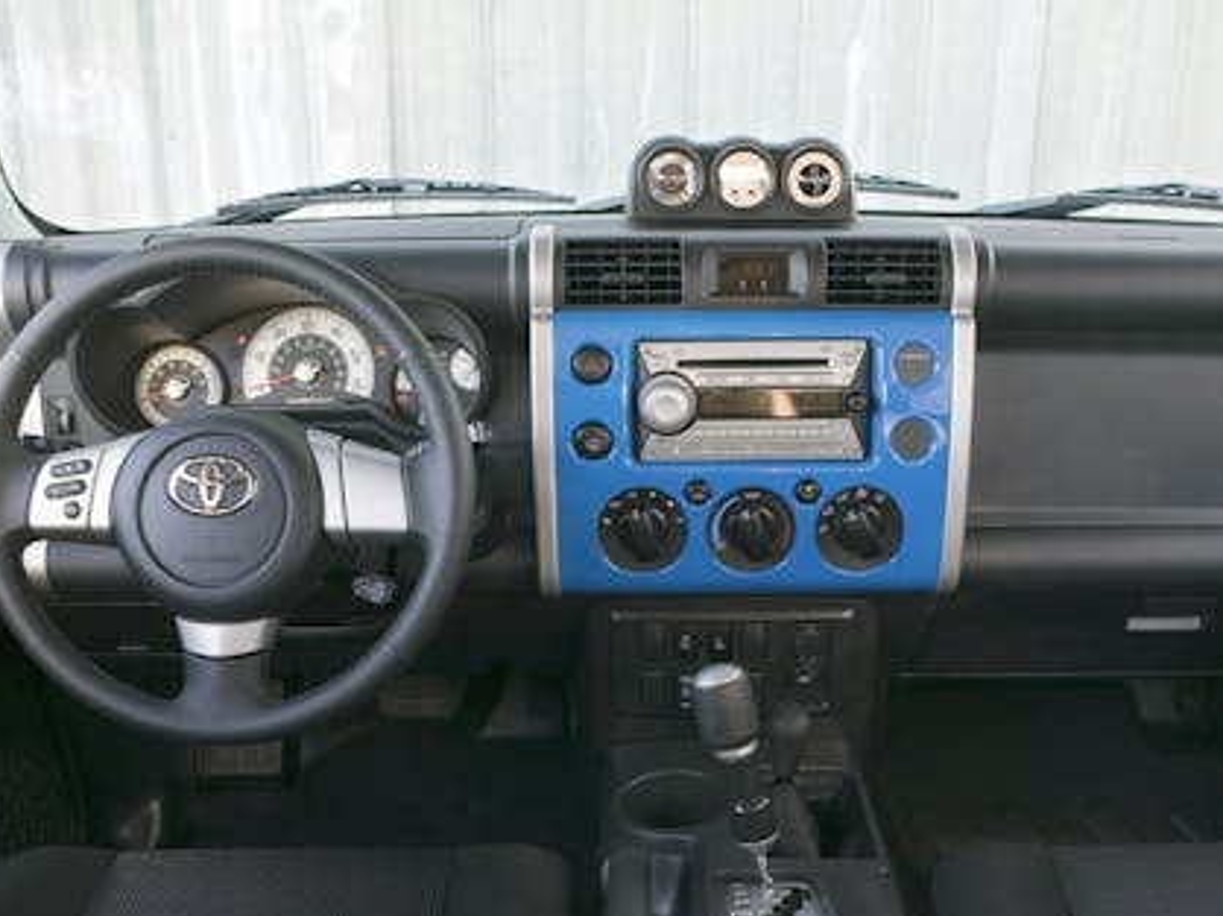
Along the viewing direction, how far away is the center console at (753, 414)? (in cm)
I'd estimate 141 cm.
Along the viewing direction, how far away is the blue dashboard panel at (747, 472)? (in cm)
I'd estimate 142 cm.
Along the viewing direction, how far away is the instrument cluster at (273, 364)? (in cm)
I'd estimate 140 cm.
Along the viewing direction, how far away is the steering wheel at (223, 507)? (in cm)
I'd estimate 116 cm.
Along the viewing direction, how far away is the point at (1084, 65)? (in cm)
I'd estimate 170 cm.
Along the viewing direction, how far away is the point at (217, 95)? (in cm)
I'd estimate 171 cm.
